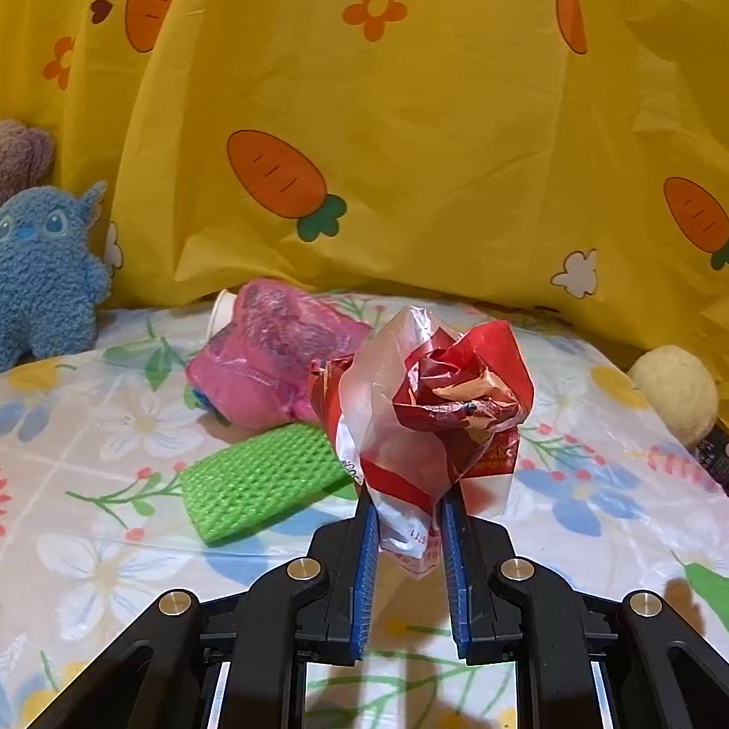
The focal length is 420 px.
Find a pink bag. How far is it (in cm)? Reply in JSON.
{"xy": [252, 372], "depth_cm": 25.7}
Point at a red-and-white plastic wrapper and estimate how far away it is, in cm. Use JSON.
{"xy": [425, 409], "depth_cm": 9.6}
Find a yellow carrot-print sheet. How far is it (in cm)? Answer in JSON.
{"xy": [718, 152], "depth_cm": 40.5}
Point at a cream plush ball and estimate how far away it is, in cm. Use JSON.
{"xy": [668, 374], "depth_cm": 46.2}
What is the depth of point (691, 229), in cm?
48.2
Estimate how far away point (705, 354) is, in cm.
58.5
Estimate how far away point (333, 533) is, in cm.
9.4
